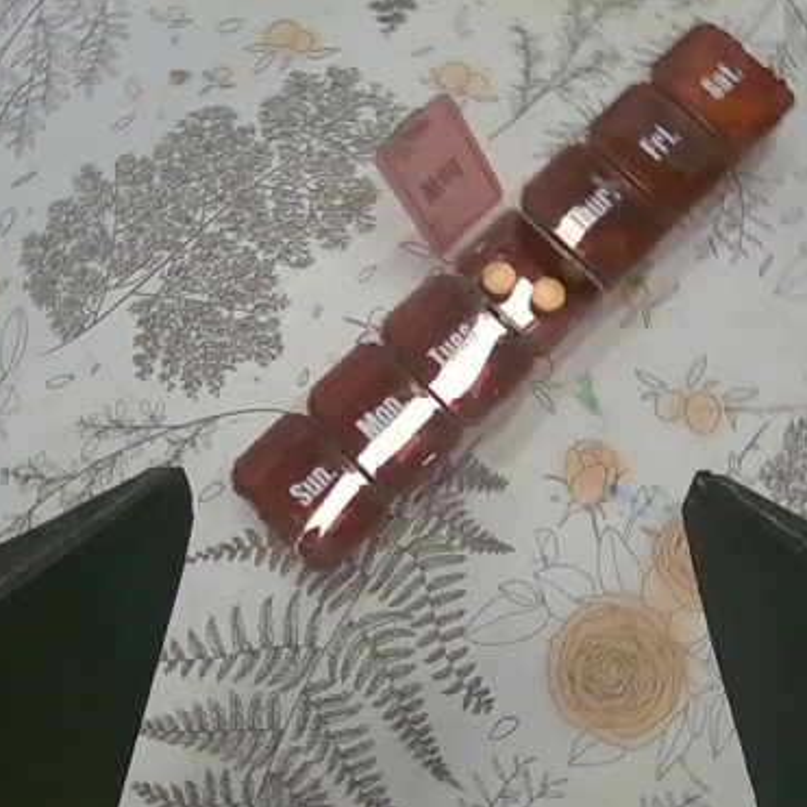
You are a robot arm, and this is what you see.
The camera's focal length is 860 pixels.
* **forward gap from the gripper tips along the approach axis to the round pale pill @ 547,294 (centimeters):** 9.4
* **gripper lateral delta to the round pale pill @ 547,294 (centimeters; count right as positive):** 2.9
